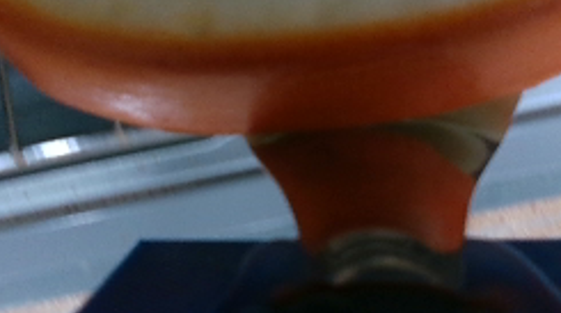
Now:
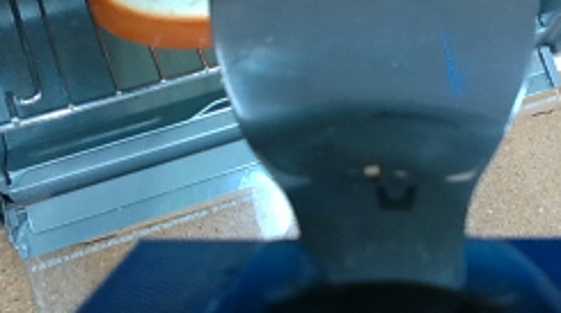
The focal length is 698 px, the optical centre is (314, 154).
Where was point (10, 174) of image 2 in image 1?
out of view
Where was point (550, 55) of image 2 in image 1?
out of view
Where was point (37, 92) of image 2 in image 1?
out of view
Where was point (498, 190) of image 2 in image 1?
out of view
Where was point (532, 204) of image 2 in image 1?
out of view
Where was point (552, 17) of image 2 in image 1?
out of view
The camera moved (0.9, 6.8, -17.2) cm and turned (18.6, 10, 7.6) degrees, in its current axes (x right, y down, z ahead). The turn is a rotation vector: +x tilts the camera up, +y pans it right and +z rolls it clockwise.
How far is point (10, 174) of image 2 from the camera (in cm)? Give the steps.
In image 1: out of view, so can't triangulate
Depth by eye ≈ 30.7 cm
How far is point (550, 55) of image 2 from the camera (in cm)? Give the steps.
In image 1: out of view, so can't triangulate
Depth by eye ≈ 37.7 cm
